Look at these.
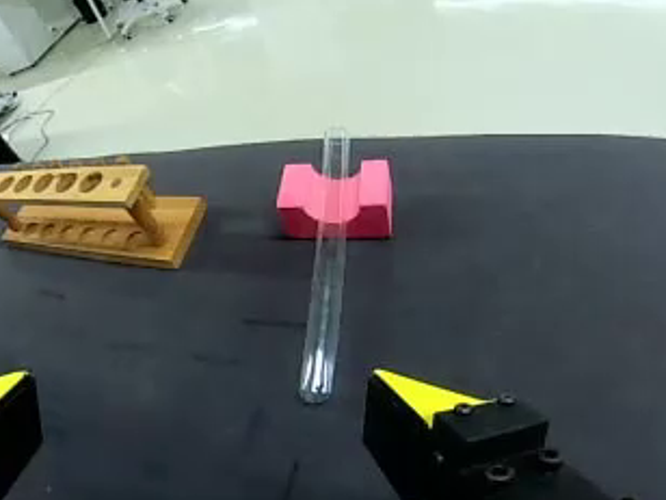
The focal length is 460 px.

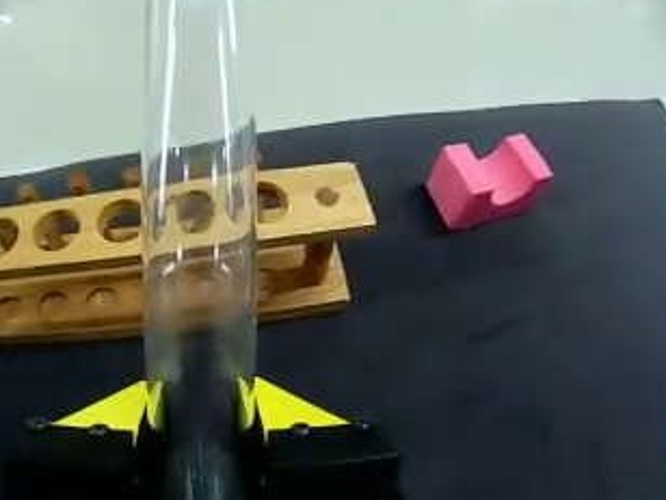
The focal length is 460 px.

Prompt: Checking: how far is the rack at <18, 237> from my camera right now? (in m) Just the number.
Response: 0.168

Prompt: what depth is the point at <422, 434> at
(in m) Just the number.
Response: 0.229

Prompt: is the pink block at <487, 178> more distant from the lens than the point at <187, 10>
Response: Yes.

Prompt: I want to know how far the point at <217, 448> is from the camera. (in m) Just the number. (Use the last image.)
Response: 0.088

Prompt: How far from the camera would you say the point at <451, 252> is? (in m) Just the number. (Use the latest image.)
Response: 0.293

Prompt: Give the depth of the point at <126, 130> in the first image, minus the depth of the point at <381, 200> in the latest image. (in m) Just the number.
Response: 1.650

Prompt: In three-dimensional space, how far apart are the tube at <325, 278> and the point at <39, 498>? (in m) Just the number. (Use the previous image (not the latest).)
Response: 0.262

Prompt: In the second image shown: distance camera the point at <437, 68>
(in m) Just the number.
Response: 1.817

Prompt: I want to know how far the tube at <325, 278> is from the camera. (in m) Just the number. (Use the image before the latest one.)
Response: 0.319

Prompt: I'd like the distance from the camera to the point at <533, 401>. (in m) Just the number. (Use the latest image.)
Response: 0.246

